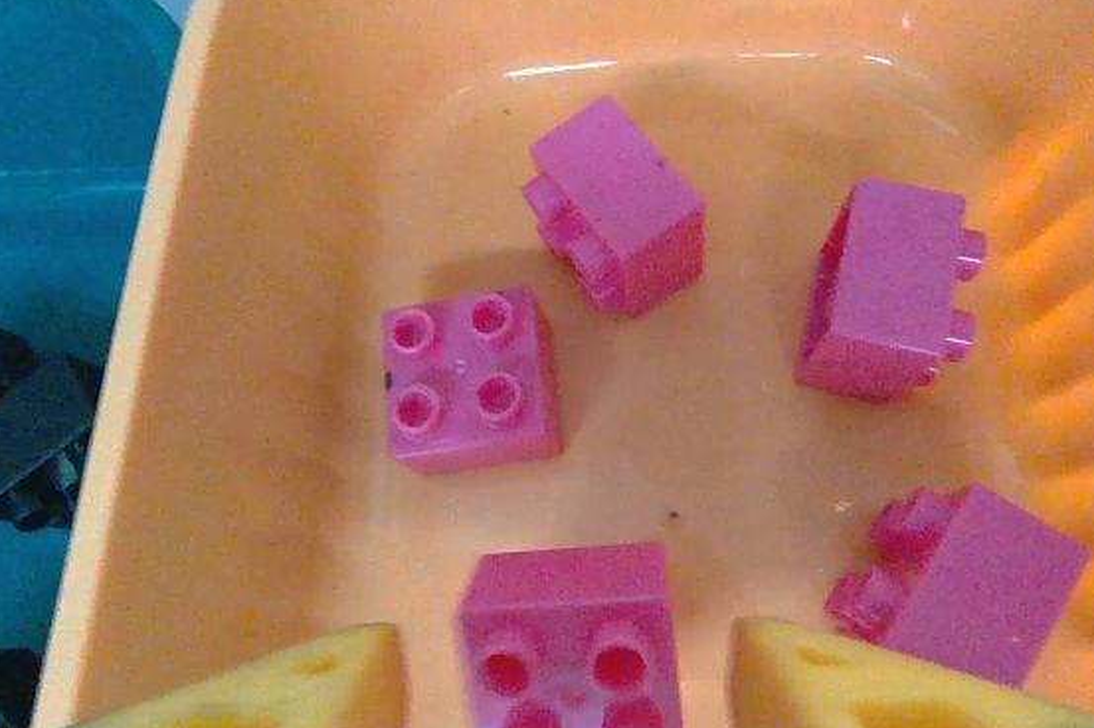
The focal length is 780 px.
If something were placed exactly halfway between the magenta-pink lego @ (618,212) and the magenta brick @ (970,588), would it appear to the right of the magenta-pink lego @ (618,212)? Yes
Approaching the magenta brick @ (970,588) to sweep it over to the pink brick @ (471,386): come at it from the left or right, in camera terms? Right
